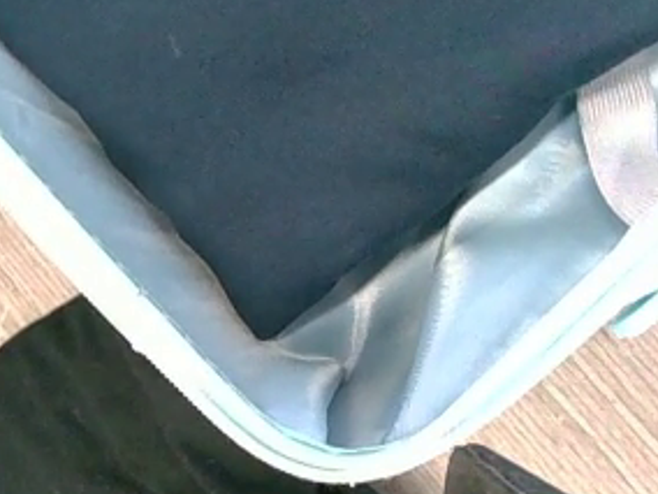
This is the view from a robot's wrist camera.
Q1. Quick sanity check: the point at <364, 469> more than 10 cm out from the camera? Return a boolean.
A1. true

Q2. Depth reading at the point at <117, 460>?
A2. 33.2 cm

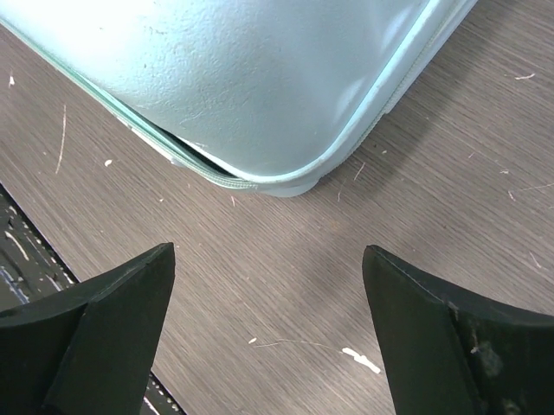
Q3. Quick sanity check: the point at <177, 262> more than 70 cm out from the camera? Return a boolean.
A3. false

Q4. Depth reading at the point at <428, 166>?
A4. 26.5 cm

